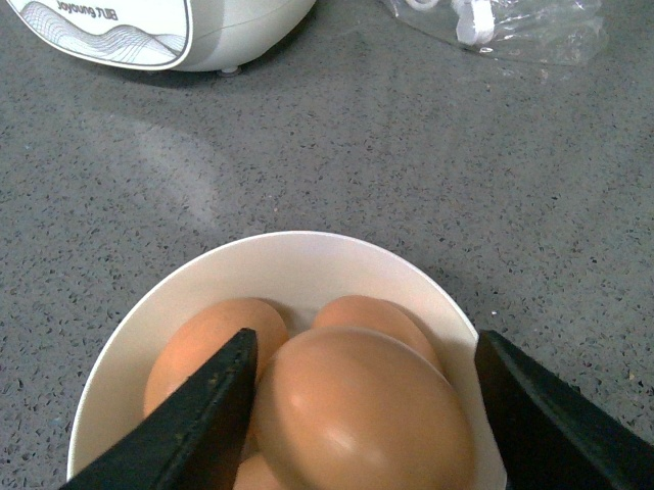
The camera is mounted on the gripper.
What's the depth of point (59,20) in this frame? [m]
~0.264 m.

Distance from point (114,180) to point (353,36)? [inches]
~9.1 in.

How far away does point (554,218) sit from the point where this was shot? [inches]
~8.5 in.

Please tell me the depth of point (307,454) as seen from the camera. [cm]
~8.3 cm.

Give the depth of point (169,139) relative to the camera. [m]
~0.262 m.

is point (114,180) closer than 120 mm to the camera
Nope.

